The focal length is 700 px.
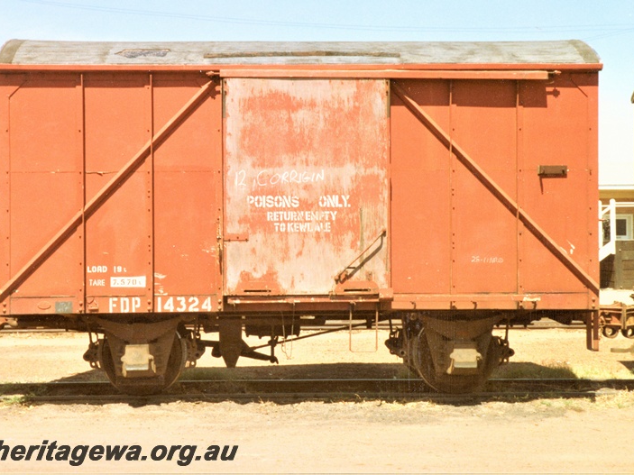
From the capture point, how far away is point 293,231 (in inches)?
330

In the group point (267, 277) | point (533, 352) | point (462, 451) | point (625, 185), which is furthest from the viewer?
point (625, 185)

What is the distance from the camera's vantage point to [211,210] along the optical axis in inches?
334

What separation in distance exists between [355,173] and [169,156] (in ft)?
7.45

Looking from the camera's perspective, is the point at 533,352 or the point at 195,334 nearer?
the point at 195,334

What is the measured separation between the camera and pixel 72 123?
8.42m

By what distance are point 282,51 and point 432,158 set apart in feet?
7.56

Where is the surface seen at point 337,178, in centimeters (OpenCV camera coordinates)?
(25, -72, 845)

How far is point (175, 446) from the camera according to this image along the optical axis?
6921 mm

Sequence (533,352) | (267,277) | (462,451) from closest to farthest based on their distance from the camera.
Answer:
1. (462,451)
2. (267,277)
3. (533,352)

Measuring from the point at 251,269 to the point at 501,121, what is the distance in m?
3.59

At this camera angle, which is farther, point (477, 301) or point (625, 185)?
point (625, 185)

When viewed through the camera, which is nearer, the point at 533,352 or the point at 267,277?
the point at 267,277

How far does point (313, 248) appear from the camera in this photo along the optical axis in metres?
8.39

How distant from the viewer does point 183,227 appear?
27.8 ft

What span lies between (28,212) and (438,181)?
16.4 ft

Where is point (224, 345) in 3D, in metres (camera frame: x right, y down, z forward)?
(-1.23, 1.44, 9.25)

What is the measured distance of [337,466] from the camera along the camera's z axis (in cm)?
633

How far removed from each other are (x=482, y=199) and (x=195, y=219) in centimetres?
354

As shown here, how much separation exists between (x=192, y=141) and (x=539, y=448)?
5.18 m

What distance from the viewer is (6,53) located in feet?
27.7

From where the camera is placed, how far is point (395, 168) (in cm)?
860

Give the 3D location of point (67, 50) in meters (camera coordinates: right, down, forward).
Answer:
(-3.13, -2.34, 8.69)
